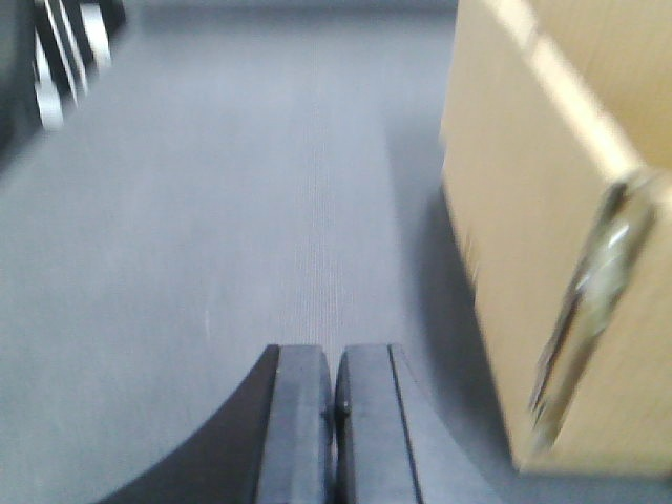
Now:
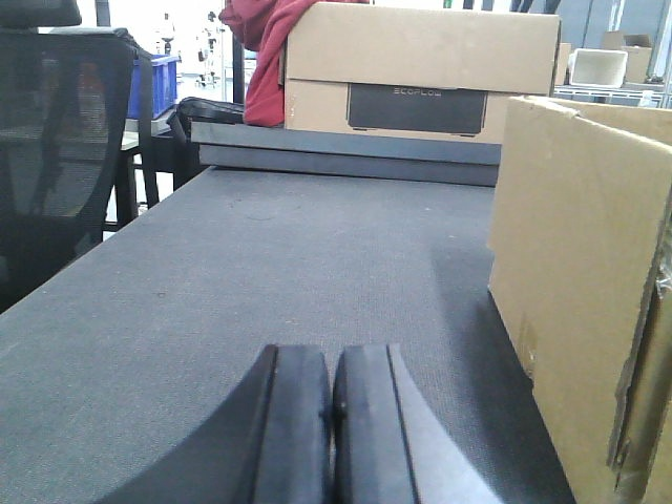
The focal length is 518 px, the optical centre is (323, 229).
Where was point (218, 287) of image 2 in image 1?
[167, 198]
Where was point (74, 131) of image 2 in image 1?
out of view
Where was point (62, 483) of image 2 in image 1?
[45, 450]
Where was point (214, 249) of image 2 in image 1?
[157, 144]
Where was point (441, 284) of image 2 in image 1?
[395, 171]
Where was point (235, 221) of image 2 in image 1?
[176, 100]
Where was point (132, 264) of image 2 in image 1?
[71, 173]
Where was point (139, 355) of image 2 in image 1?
[96, 295]
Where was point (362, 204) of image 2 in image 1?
[314, 63]
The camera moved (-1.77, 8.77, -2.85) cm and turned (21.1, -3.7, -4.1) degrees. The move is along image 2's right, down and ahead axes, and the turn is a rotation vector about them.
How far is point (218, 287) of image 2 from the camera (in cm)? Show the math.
Match in image 1: (167, 198)
Lens distortion: small
Without the rotation = (167, 198) rotated by (-21.1, 3.7, 4.1) degrees = (193, 382)
Parallax in y = 382 - 287 = 95 px
Pixels from centre = 382 - 229 = 153 px
Depth = (focal length * move down - pixels from centre * move ahead) / parallax = (518 * 8.77 - 153 * (-2.85)) / 95 = (4542.86 - (-436.05)) / 95 = 4978.91 / 95 = 52.4 cm
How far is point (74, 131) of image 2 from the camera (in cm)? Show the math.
Match in image 1: out of view, so can't triangulate
Depth: about 101.6 cm
